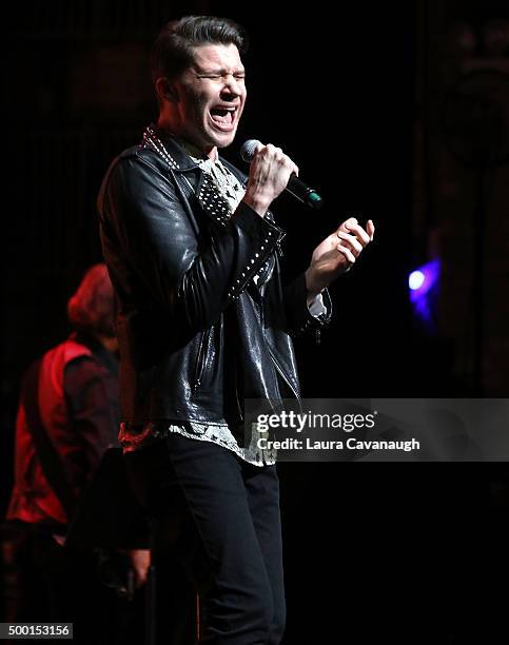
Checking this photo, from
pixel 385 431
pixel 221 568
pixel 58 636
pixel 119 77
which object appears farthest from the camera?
pixel 119 77

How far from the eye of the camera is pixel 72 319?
30.4 ft

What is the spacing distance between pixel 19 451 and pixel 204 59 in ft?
13.7

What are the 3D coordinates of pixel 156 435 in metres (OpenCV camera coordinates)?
(-0.19, 0.22, 4.78)

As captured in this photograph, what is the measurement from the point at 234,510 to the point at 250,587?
154mm

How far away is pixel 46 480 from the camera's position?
8727 mm

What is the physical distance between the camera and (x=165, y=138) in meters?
5.16

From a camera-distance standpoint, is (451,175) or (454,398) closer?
(454,398)

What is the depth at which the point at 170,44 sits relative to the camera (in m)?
5.12

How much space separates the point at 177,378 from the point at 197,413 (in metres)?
0.08

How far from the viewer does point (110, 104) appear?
15.1 meters

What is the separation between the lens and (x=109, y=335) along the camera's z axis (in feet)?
30.2

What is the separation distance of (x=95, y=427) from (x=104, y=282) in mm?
738

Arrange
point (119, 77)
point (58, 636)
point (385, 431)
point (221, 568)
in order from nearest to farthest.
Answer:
1. point (221, 568)
2. point (385, 431)
3. point (58, 636)
4. point (119, 77)

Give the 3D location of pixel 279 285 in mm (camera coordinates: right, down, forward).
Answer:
(54, -80, 5336)

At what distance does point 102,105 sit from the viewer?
15.2 meters

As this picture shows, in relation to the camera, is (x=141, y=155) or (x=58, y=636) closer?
(x=141, y=155)

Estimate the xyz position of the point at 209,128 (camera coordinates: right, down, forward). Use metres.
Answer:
(-0.09, -0.40, 5.13)

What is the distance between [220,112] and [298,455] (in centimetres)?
134

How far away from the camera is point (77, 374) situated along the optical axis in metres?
8.93

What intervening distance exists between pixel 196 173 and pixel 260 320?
33 centimetres

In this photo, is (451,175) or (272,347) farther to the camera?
(451,175)

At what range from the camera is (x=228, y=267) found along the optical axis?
4.69 meters
